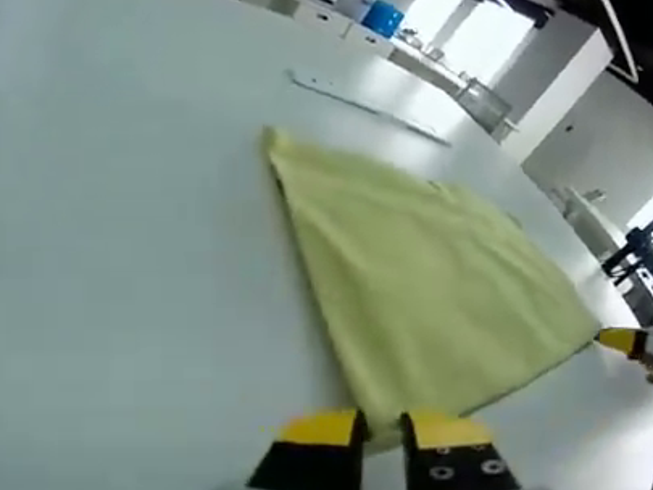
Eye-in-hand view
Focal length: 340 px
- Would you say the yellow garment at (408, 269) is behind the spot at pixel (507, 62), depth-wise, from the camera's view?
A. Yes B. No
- B. No
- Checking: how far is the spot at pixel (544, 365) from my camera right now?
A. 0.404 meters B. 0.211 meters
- B. 0.211 meters
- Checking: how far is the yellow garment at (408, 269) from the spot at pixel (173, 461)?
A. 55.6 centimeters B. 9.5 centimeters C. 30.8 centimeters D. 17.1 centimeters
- D. 17.1 centimeters
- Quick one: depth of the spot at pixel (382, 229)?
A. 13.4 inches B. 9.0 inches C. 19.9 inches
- B. 9.0 inches
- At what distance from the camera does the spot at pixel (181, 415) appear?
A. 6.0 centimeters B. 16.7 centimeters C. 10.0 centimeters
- C. 10.0 centimeters
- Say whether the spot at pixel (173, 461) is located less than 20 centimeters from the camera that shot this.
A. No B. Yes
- B. Yes
